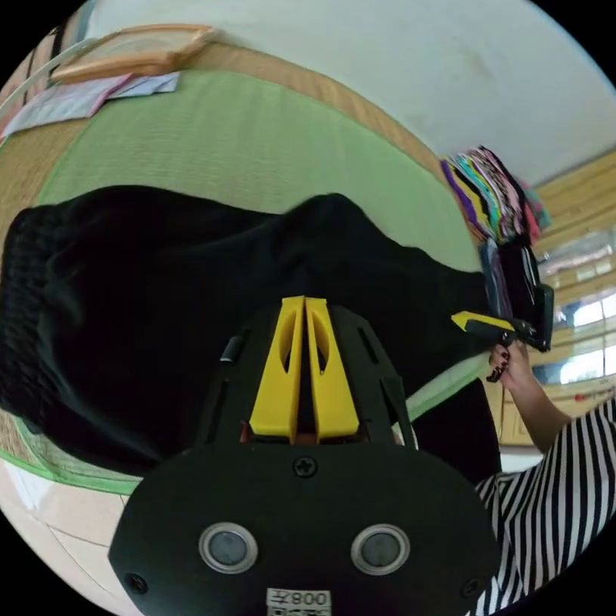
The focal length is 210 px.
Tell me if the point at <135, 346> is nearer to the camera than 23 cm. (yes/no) Yes
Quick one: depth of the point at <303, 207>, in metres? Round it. About 0.28 m
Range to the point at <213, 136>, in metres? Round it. About 0.25 m
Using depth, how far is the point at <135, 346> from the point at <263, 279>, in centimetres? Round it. About 15 cm
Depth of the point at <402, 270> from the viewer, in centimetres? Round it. About 37 cm
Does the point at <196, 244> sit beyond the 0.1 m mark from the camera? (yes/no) Yes
